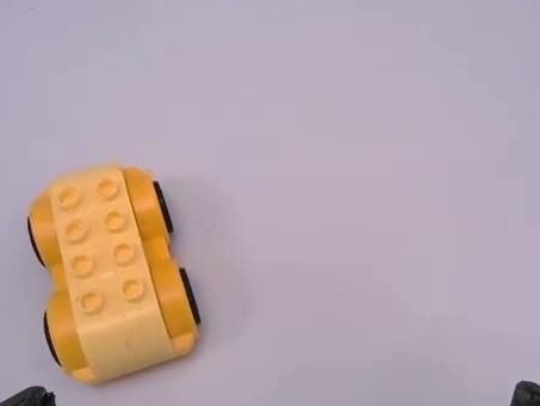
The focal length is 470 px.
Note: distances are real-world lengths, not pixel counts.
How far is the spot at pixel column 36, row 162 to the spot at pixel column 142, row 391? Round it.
5 in
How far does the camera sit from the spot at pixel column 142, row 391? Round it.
8 in
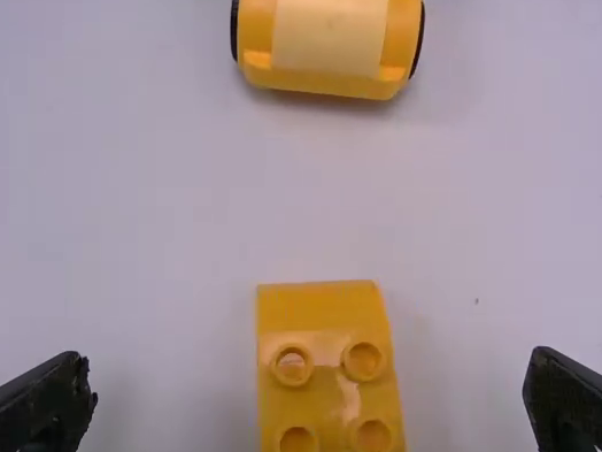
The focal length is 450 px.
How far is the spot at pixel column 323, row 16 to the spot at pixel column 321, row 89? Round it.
1 in
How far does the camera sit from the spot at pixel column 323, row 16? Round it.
5 in
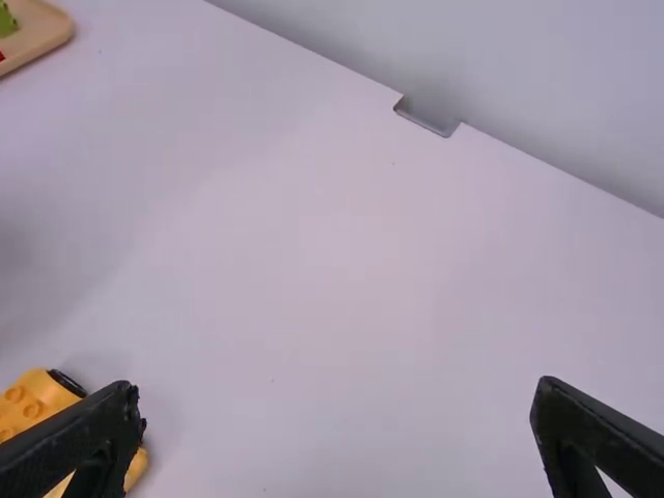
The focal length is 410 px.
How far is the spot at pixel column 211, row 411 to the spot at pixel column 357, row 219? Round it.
7 in
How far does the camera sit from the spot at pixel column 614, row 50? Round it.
12 in
